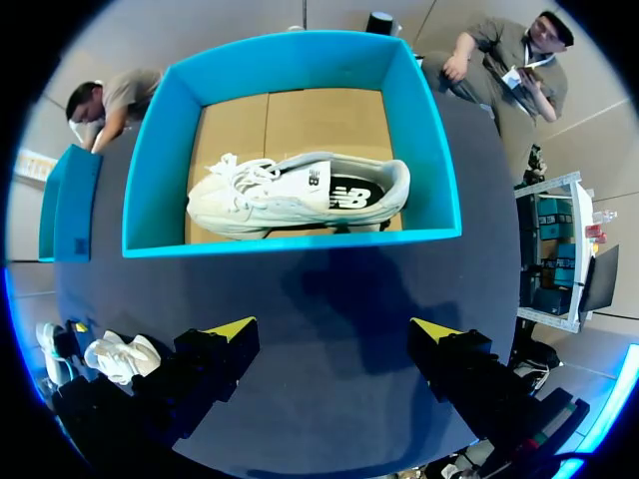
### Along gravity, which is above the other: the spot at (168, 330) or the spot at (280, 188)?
the spot at (280, 188)

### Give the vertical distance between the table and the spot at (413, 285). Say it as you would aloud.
zero centimetres

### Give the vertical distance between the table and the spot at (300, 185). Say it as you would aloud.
ten centimetres

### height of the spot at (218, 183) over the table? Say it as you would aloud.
seven centimetres

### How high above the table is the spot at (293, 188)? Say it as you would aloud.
ten centimetres

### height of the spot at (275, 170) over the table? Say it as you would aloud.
ten centimetres

